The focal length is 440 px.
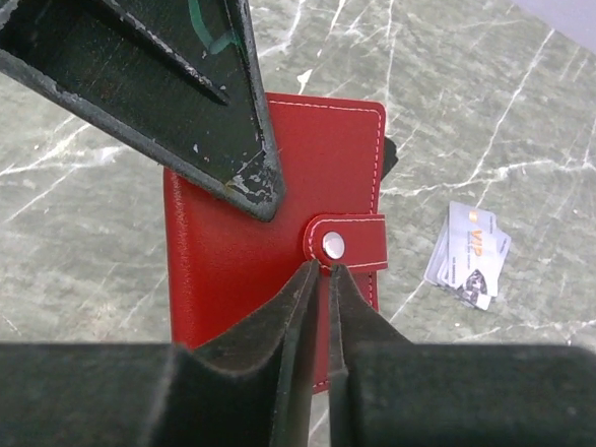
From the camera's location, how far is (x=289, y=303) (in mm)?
105

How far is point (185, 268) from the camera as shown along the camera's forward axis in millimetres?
133

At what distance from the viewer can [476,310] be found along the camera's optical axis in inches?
15.55

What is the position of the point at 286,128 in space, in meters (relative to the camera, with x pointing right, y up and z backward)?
(-0.003, 0.030, -0.139)

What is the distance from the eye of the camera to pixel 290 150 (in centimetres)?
14.1

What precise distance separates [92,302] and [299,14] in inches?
13.06

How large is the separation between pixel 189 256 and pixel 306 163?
0.047 metres

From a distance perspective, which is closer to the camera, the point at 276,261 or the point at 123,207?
the point at 276,261

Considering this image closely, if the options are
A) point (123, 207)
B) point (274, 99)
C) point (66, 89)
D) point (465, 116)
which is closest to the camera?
point (66, 89)

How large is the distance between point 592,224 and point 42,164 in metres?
0.542

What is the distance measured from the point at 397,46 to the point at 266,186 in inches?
16.03

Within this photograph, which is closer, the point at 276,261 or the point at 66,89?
the point at 66,89

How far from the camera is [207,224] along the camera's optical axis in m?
0.134

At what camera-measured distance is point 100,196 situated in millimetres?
340

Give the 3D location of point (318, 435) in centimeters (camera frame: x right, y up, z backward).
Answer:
(1.5, -15.6, -32.6)

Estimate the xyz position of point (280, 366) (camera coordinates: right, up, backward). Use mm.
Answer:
(-3, -23, -72)

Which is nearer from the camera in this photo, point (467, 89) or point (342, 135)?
point (342, 135)

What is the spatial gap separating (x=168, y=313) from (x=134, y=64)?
244 mm

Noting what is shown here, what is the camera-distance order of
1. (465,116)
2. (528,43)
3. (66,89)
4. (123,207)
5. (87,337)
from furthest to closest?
(528,43)
(465,116)
(123,207)
(87,337)
(66,89)

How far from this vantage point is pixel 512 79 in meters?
0.513

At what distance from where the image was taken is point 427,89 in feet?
1.534

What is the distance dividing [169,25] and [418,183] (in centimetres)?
34.6

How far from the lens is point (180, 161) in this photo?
11.9 cm
